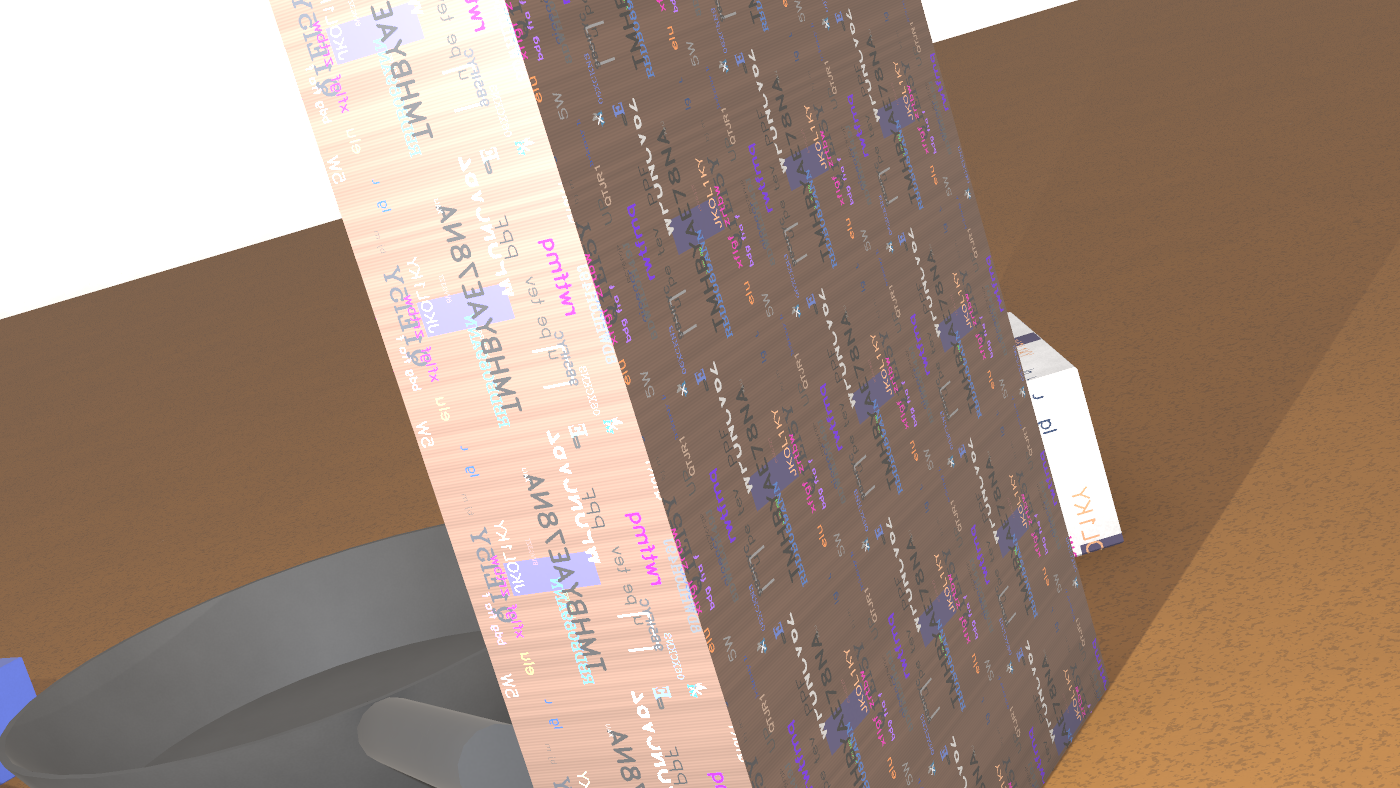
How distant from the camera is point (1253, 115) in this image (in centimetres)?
166.1

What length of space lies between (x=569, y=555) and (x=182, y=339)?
80.41 inches

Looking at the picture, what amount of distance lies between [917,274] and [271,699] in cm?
42.4

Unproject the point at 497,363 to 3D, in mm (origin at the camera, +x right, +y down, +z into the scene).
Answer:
(-43, -6, 453)

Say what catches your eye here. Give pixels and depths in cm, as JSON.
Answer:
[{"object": "pan", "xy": [286, 681], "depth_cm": 90.2}]

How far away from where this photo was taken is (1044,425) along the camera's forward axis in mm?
761

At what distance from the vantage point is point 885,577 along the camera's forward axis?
0.53 m

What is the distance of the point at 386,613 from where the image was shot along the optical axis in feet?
2.99

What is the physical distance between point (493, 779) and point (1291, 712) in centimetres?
22.1

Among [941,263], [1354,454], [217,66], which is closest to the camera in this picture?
[941,263]

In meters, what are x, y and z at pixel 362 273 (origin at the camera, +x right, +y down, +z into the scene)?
(-0.073, -0.026, 0.462)

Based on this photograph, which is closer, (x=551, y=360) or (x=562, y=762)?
(x=551, y=360)

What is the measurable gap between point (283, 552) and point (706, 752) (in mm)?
751

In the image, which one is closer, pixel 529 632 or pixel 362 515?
pixel 529 632

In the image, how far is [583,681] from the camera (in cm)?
46.9

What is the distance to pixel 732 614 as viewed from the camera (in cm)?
46.2

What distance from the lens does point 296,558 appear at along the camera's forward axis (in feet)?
3.78

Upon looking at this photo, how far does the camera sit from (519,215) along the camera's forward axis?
0.44 m
